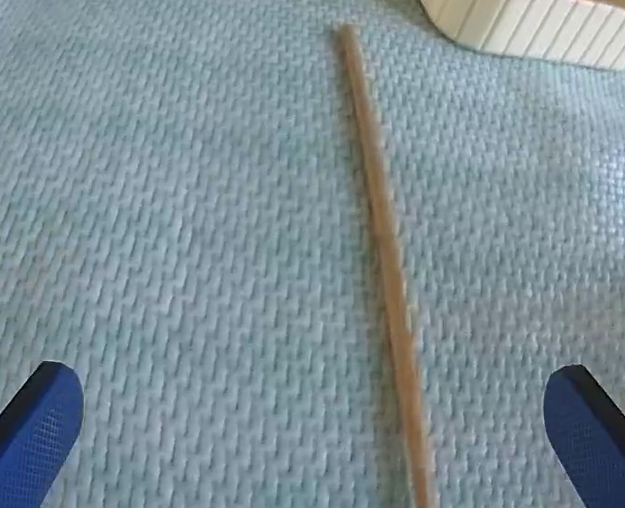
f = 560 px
closer to viewer the spot at (507,186) vs the spot at (421,325) = the spot at (421,325)
the spot at (309,469) z distance from camera = 162mm
the spot at (507,186) to the spot at (589,145) dist = 69mm
spatial distance the spot at (603,131) to the spot at (373,284) = 178mm
estimated depth of the spot at (589,145) = 266mm
